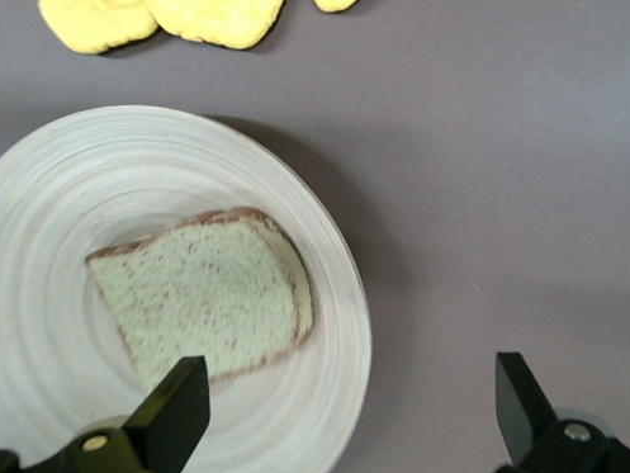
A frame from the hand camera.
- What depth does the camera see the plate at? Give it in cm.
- 30.2 centimeters
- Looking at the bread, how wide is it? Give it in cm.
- 13.0 centimeters
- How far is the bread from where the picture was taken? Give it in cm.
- 31.1 centimeters
